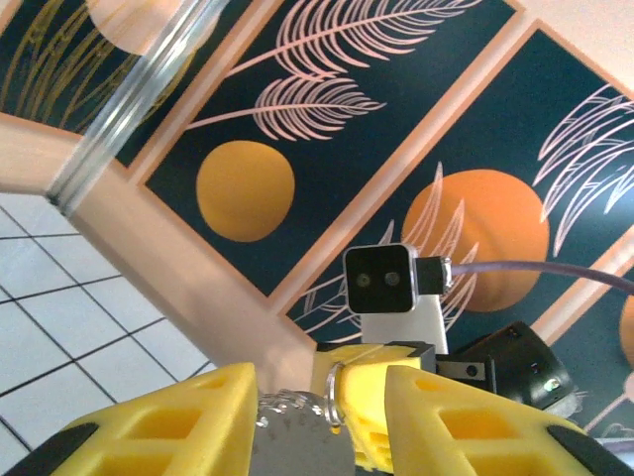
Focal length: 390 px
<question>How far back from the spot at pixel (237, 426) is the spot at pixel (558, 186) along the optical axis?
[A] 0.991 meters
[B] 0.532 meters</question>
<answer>B</answer>
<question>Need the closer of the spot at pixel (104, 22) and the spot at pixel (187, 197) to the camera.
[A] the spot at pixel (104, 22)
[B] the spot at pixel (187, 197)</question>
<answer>A</answer>
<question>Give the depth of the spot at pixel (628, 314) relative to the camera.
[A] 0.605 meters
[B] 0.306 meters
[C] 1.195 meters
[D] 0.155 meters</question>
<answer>A</answer>
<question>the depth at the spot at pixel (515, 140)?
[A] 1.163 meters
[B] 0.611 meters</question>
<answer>B</answer>
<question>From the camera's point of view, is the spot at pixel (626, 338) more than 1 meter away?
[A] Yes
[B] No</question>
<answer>B</answer>
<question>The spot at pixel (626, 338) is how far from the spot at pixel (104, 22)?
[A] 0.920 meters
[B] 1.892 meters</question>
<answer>A</answer>
